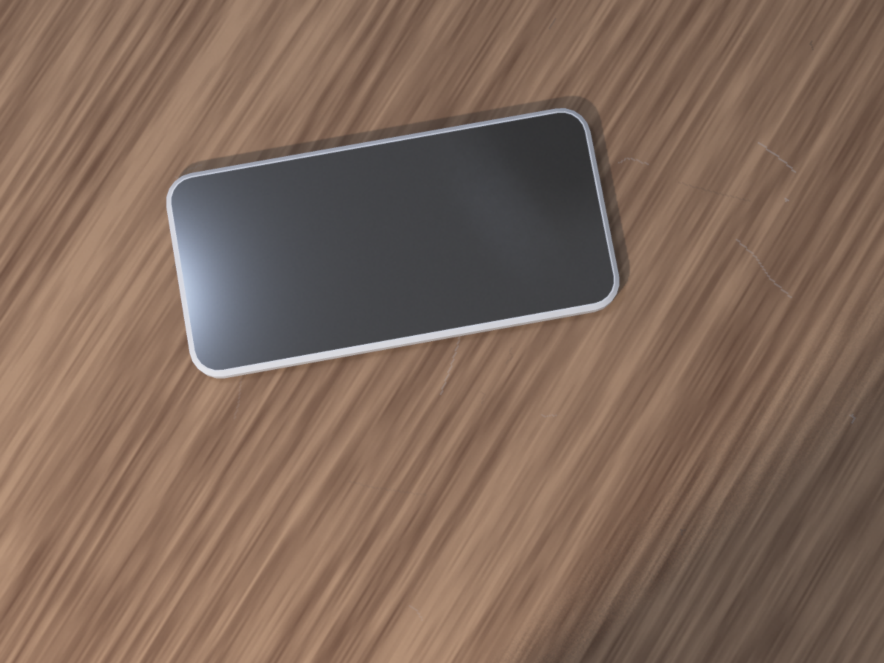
1. Report the depth value at the surface at (311, 370). No need to be exact. Use a full sentence.
The distance between the lens and the surface at (311, 370) is 58 centimeters.
2. What's the z-distance of the surface at (346, 261) from the camera? No need to be exact. Use a full sentence.
From the lens, the surface at (346, 261) is about 58 centimeters away.
3. Say the depth of the phone at (391, 243). No need to be exact. Use a full sentence.
The phone at (391, 243) lies at roughly 58 centimeters from the camera.
4. Find the depth of the surface at (608, 422). No need to be exact. Use a full sentence.
Relative to the camera, the surface at (608, 422) sits at a depth of 58 centimeters.
5. camera to the surface at (421, 338) distance pls
No need to be exact. Use a full sentence.
Seen from the camera, the surface at (421, 338) lies at a depth of 58 centimeters.
6. So how far is the phone at (391, 243) from the surface at (421, 338)? No need to be exact. Use a full sentence.
Between the phone at (391, 243) and the surface at (421, 338), the distance is 3 centimeters.
7. Please report the distance between the lens and the surface at (230, 376). No need to be exact. Use a full sentence.
The photo places the surface at (230, 376) at a depth of 58 centimeters.
8. Is the gap between the camera and the surface at (87, 566) smaller than 100 centimeters? Return a boolean.
True
